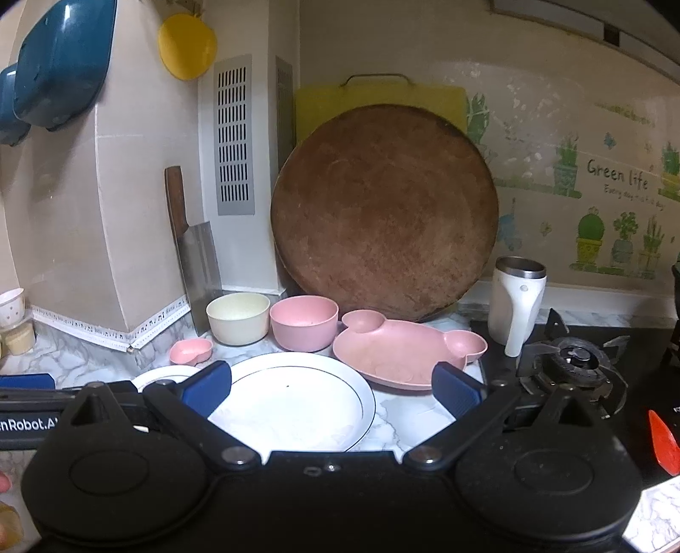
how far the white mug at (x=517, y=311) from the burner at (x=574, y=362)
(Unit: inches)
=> 5.0 in.
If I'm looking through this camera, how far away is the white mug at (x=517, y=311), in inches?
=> 15.9 in.
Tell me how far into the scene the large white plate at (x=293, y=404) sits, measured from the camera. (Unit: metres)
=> 0.381 m.
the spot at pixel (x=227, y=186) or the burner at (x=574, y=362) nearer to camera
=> The burner at (x=574, y=362).
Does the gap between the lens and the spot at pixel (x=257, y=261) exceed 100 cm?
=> No.
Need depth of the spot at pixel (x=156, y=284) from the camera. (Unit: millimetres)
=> 460 mm.
